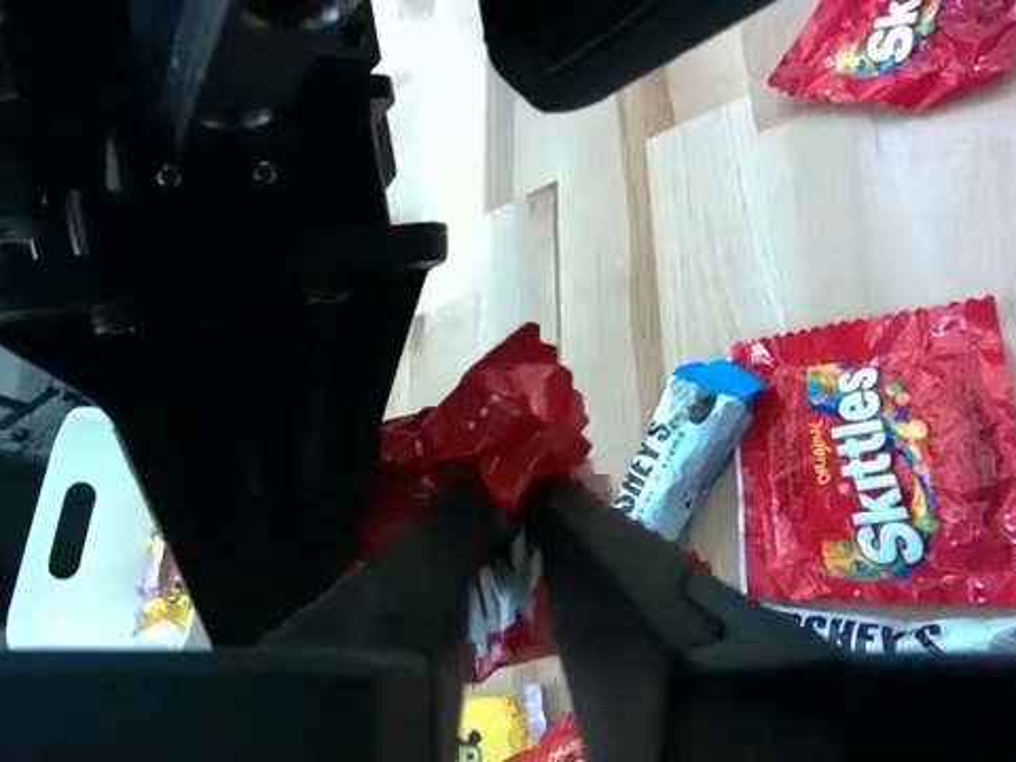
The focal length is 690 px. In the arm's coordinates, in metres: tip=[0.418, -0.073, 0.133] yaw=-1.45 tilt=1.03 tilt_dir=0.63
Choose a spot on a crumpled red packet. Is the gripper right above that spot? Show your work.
Crumpled red packet: at (481, 432)
Where the gripper would land: (507, 507)
Offset right in the picture ≈ 0.001 m
Offset up in the picture ≈ 0.010 m
Picture right, in the arm's axes = (cos(yaw), sin(yaw)) = (cos(-1.45), sin(-1.45)) = (0.121, -0.993)
Picture up, in the arm's axes = (-sin(yaw), cos(yaw)) = (0.993, 0.121)
Move = offset right * picture right + offset up * picture up = 0.001 * (0.121, -0.993) + 0.010 * (0.993, 0.121) = (0.010, 0.000) m
New position = tip + move = (0.418, -0.073) + (0.010, 0.000) = (0.428, -0.073) m
Distance to move = sqrt(0.010^2 + 0.000^2) = 0.010 m
Lined up (within 0.02 m)? 0.010 < 0.02, so yes
